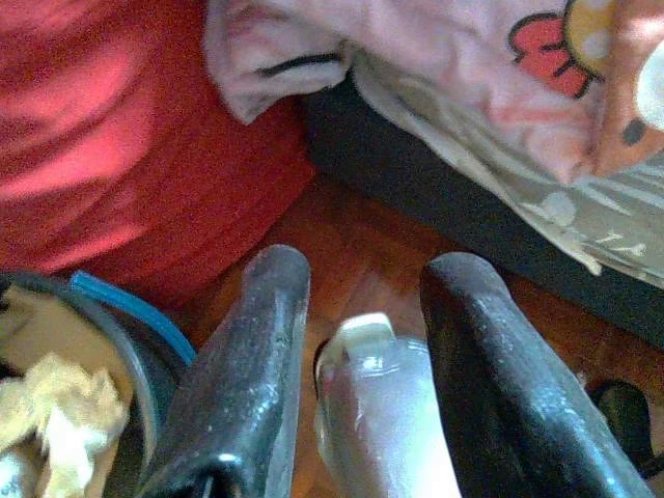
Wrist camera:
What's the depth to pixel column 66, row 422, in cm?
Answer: Close to 38 centimeters.
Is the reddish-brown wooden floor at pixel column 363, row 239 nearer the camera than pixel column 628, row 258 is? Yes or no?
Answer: no
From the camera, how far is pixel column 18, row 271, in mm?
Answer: It's roughly 353 millimeters from the lens.
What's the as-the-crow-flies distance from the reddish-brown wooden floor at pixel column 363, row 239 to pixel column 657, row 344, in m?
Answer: About 0.42 meters.
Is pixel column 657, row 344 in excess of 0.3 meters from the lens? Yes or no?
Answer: yes
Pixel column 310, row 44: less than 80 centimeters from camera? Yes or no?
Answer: yes
